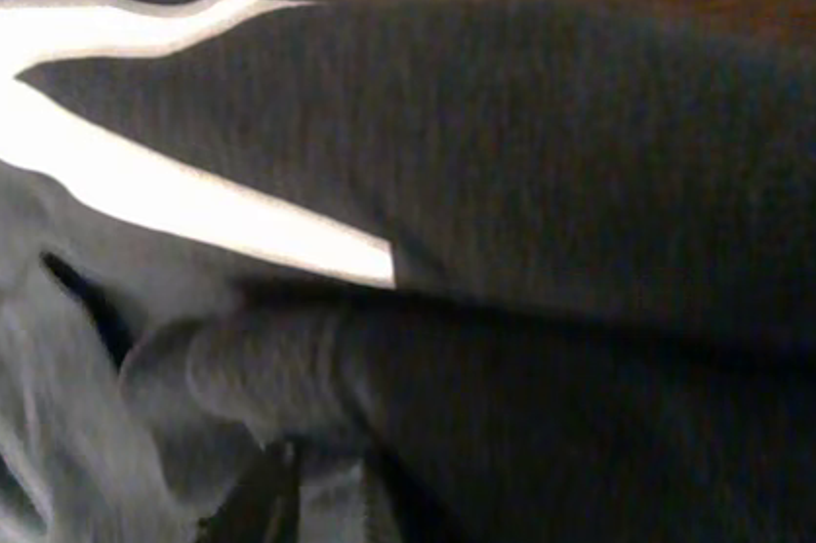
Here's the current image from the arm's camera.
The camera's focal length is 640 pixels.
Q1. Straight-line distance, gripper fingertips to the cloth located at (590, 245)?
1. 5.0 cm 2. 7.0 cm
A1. 1. 5.0 cm

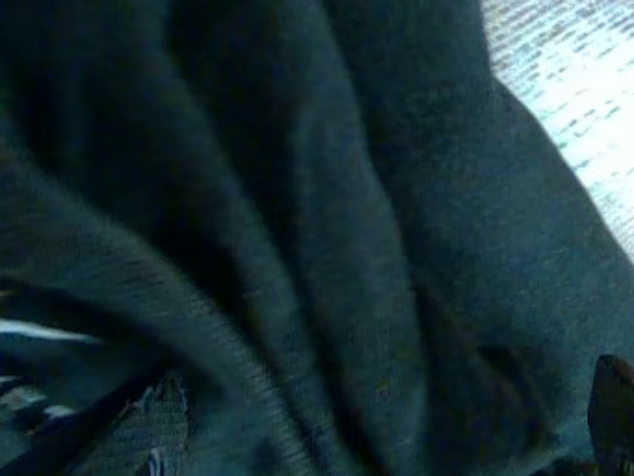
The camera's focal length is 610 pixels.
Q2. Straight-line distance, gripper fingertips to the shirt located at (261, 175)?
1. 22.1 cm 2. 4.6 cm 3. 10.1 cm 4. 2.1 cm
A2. 2. 4.6 cm

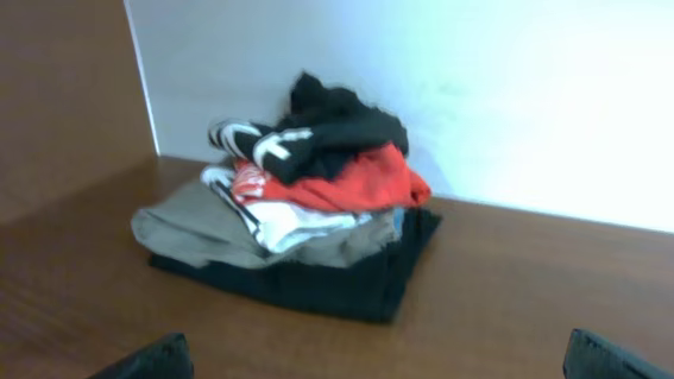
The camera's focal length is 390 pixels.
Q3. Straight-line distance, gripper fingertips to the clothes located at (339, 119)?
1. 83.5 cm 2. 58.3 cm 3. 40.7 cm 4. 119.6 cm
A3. 3. 40.7 cm

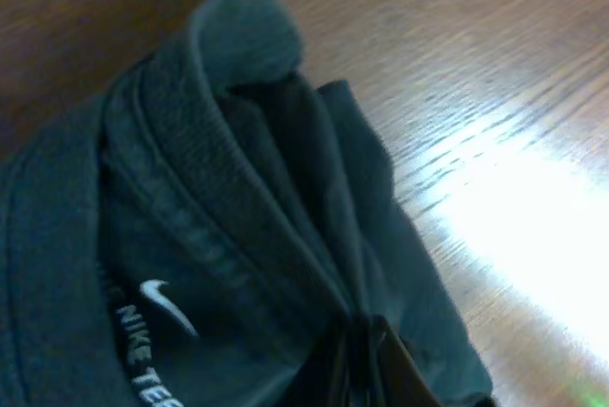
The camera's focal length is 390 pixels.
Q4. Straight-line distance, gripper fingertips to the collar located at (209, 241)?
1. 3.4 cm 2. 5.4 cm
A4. 2. 5.4 cm

